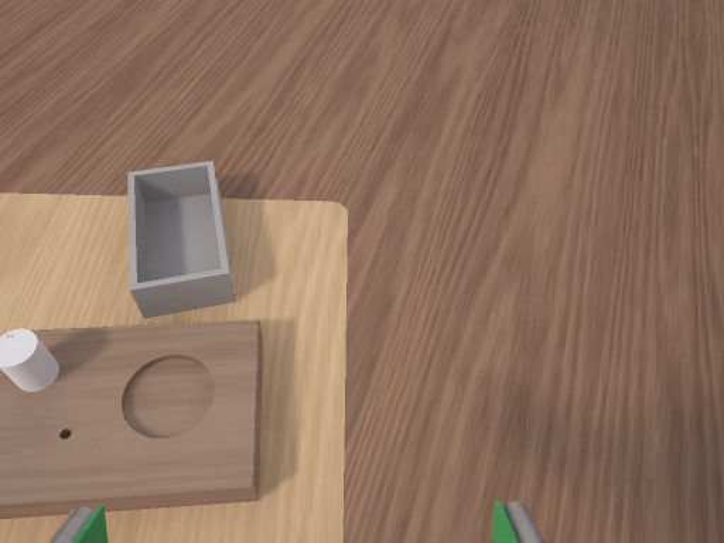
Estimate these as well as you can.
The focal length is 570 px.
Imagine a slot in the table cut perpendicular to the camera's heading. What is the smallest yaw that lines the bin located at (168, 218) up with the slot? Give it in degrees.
Roughly 76°.
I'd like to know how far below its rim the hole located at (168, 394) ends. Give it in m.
Roughly 0.004 m.
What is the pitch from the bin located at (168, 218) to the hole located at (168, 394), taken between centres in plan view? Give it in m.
Roughly 0.093 m.
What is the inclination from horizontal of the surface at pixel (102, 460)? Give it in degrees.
Roughly 0°.
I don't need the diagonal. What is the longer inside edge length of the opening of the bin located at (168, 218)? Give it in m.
Roughly 0.073 m.
